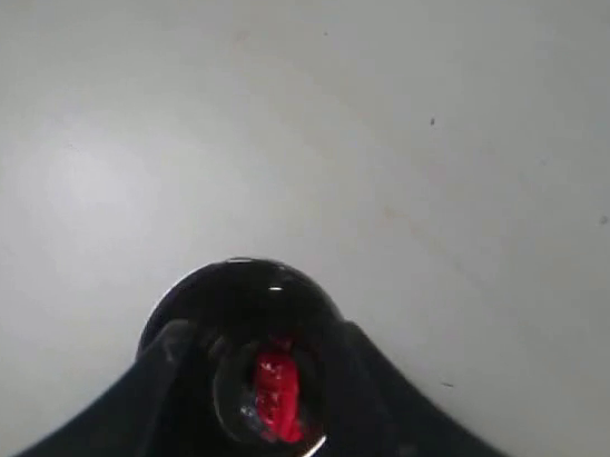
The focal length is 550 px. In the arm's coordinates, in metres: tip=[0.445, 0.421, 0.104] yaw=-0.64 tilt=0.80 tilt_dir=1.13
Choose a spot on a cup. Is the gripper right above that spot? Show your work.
Cup: at (239, 292)
Going straight down, the gripper lands at: (295, 390)
Gap right in the image ≈ -0.018 m
Gap up in the image ≈ 0.030 m
Image right, in the arm's axes = (cos(yaw), sin(yaw)) = (cos(-0.64), sin(-0.64)) = (0.802, -0.597)
Image up, in the arm's axes = (-sin(yaw), cos(yaw)) = (0.597, 0.802)
Move = gap right · image right + gap up · image up = -0.018 · (0.802, -0.597) + 0.030 · (0.597, 0.802) = (0.003, 0.035) m
New position = tip + move = (0.445, 0.421) + (0.003, 0.035) = (0.448, 0.456) m
Distance to move = √(0.003² + 0.035²) = 0.035 m
Lined up (within 0.02 m)? 0.035 ≥ 0.02, so no
